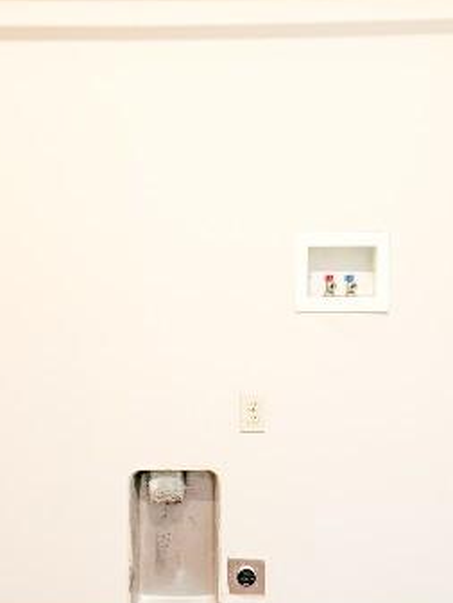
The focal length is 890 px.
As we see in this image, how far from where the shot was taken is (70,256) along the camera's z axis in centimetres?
250

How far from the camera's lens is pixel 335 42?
2432 mm

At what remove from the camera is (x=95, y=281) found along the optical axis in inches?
98.8

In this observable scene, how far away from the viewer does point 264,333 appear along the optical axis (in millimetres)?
2531

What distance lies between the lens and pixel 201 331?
99.6 inches

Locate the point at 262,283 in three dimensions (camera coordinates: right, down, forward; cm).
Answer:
(10, -5, 251)

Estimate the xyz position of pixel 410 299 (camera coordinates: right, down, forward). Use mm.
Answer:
(520, -5, 2519)

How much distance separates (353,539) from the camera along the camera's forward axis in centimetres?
260

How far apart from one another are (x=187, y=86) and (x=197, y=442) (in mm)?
1011

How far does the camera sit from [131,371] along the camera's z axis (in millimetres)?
2543

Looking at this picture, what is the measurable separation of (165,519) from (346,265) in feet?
3.01

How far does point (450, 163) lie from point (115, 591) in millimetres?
1564

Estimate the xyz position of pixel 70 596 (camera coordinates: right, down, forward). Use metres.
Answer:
(-0.46, 0.87, 2.61)

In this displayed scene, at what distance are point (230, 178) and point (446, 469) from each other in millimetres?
1045

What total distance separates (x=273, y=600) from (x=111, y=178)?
51.9 inches

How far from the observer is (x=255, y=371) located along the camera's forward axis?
2542 mm

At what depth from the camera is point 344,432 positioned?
2565mm

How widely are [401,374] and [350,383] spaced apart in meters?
0.15
